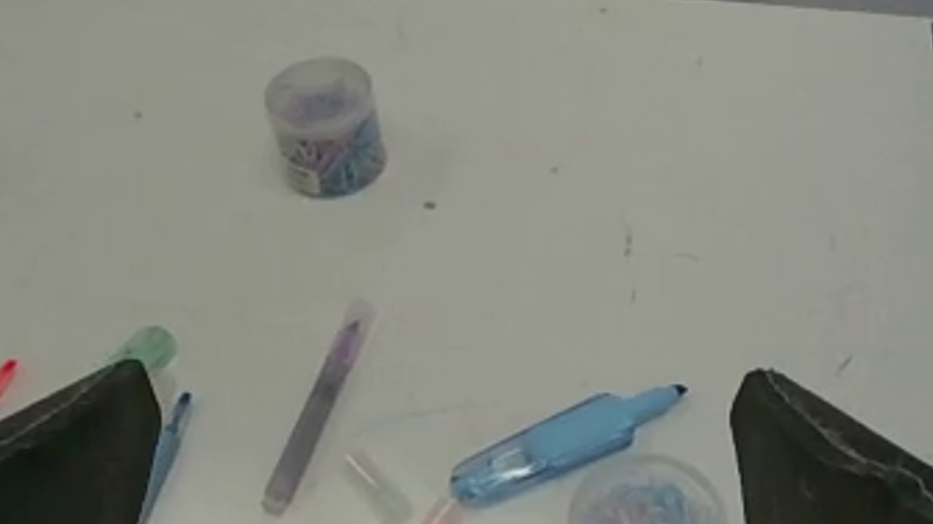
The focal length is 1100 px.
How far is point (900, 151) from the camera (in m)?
0.61
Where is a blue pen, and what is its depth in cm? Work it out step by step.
Pixel: (589, 430)
Edges: (453, 489), (683, 390)
Size in pixels = sqrt((683 - 453)^2 + (489 - 390)^2) = 250 px
True size: about 11.4 cm
Depth = focal length * true size / size in pixels = 1100 * 11.4 / 250 = 50.2 cm
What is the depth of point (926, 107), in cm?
63.2
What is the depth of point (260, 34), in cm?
72.7
